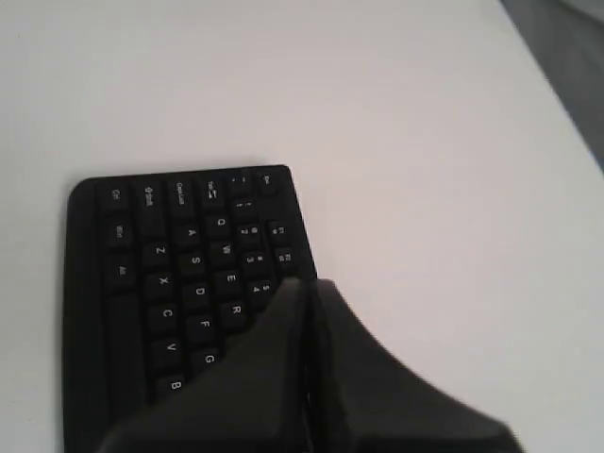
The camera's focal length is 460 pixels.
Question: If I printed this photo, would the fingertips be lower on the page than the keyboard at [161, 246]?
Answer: yes

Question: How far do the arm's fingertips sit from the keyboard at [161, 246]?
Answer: 6.9 inches

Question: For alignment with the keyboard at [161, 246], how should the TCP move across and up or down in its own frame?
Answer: left by 3.2 inches / down by 1.7 inches

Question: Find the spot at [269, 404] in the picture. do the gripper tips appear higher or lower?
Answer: higher

